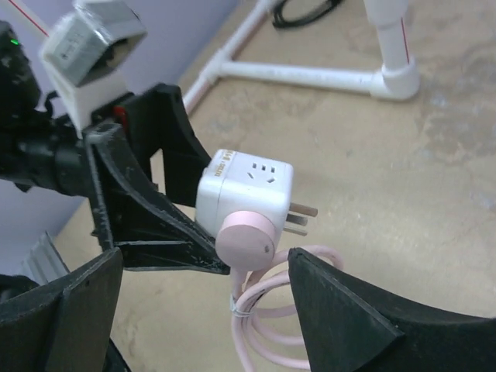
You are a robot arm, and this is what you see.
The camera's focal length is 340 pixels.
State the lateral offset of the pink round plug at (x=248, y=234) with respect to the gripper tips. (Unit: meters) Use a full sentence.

The lateral offset of the pink round plug at (x=248, y=234) from the gripper fingertips is 0.024 meters right.

